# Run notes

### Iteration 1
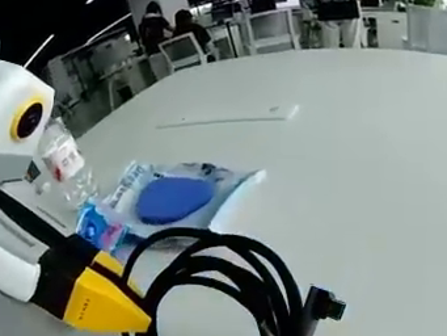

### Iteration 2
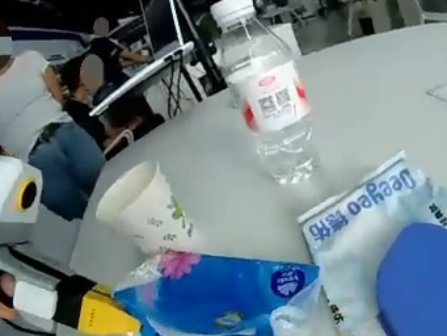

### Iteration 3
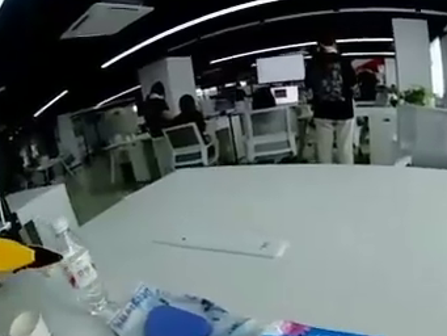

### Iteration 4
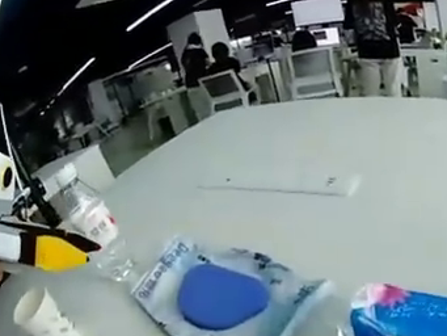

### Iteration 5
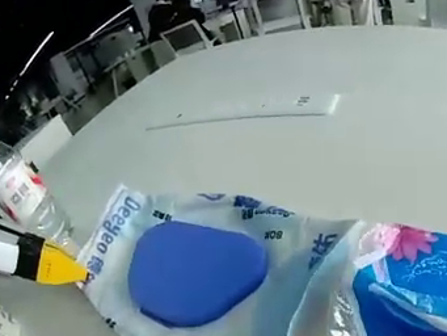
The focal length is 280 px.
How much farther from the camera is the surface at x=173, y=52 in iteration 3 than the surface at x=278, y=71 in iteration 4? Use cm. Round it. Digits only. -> 205
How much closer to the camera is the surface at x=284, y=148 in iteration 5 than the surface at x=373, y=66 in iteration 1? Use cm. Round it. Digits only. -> 33
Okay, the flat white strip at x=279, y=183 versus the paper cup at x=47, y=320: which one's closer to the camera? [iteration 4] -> paper cup
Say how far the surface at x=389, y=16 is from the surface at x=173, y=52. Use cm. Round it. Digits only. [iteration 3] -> 443
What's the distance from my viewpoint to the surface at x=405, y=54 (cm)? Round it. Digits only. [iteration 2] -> 45
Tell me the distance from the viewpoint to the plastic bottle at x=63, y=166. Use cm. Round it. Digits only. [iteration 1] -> 36
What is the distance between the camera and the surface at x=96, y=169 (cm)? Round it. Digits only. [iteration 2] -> 113
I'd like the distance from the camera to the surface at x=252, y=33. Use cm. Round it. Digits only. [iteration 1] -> 250
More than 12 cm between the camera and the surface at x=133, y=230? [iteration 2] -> yes
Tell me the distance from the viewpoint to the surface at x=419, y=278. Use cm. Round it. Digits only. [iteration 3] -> 31
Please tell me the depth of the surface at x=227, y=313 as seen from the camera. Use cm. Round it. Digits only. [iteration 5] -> 14
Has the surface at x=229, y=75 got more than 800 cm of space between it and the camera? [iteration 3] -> no
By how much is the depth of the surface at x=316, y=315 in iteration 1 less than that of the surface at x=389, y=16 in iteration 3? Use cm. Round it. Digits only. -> 411
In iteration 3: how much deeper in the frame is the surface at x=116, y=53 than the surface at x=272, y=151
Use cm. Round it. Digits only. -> 194
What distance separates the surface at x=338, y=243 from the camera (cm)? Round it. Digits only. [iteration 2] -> 16
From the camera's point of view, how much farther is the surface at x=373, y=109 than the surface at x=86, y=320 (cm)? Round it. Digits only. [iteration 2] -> 16
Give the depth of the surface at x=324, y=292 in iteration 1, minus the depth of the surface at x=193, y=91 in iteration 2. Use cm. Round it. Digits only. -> -163
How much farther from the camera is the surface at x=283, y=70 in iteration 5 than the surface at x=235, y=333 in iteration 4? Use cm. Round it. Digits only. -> 25
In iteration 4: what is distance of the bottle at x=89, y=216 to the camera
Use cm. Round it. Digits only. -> 32
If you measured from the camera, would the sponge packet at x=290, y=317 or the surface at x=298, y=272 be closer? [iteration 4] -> sponge packet at x=290, y=317
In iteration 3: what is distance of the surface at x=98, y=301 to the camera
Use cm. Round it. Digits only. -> 41
